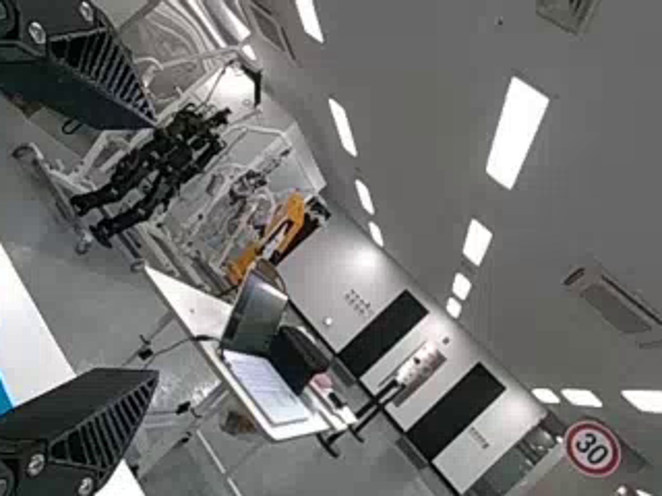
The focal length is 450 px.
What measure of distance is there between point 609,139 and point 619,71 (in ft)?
1.57

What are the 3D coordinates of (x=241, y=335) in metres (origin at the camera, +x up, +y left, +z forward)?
(-0.244, 0.251, 1.242)

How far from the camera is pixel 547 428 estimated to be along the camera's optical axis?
832.2cm

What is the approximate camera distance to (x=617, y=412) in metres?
5.90

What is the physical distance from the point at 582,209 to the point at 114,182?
3.34 m

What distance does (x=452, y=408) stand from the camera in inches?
327.44

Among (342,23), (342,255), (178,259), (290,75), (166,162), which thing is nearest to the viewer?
(166,162)

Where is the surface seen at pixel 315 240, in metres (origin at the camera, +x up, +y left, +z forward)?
(0.137, 0.299, 8.396)

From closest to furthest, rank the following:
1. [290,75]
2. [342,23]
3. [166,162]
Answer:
[166,162] → [342,23] → [290,75]

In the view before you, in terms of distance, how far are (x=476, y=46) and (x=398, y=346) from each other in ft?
20.82

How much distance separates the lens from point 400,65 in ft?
12.24

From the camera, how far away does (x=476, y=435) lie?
8226 millimetres

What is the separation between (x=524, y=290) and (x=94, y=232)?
178.24 inches

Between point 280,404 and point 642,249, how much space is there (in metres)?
2.90

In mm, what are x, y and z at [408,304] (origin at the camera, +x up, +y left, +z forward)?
(-1069, -1449, 8508)

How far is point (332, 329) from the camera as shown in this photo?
8194 mm

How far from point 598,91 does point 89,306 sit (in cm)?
299.5

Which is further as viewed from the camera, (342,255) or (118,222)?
(342,255)

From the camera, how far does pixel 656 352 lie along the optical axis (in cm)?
393.1

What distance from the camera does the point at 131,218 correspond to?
10.818 feet

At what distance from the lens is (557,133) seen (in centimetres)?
286.5

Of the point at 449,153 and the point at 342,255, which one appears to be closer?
the point at 449,153
